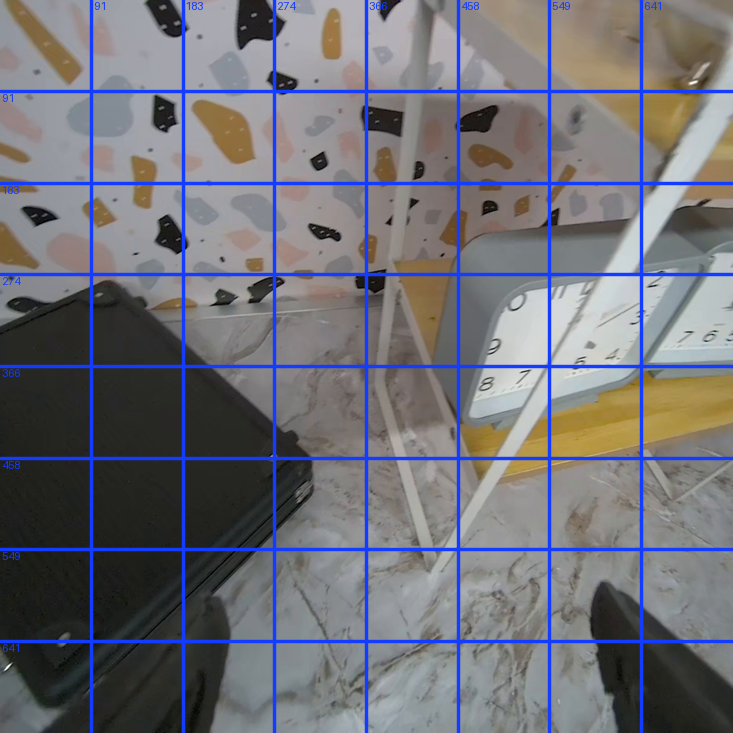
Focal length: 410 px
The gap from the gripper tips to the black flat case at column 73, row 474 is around 31.8 centimetres.
